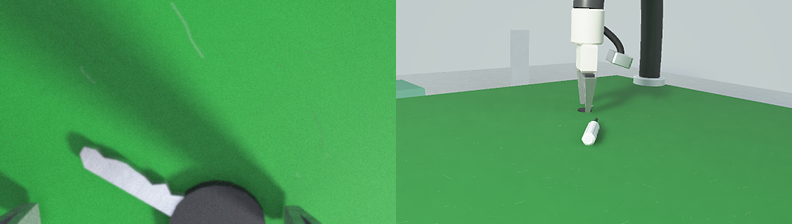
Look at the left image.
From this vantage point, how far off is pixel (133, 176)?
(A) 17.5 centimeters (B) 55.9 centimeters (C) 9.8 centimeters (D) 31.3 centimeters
C

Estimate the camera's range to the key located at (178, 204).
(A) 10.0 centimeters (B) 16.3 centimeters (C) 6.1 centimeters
A

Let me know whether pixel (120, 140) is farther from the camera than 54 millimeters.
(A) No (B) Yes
B

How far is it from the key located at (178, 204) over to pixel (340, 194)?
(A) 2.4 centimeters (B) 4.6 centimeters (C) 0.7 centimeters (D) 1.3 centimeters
B

